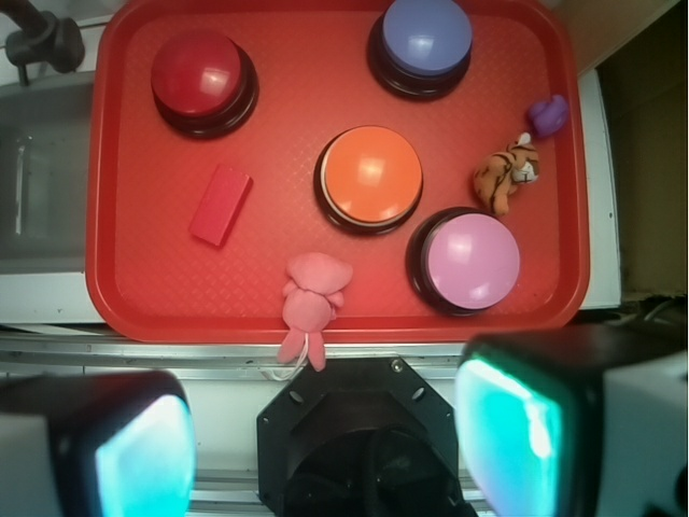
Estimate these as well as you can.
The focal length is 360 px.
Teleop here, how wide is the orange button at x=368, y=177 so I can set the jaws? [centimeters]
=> Approx. 7.8 centimeters
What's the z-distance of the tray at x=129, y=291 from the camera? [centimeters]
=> Approx. 28.4 centimeters
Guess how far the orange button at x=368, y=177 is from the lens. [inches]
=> Approx. 10.1 inches
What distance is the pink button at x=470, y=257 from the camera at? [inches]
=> Approx. 10.1 inches
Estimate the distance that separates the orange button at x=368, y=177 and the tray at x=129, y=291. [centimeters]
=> Approx. 21.1 centimeters
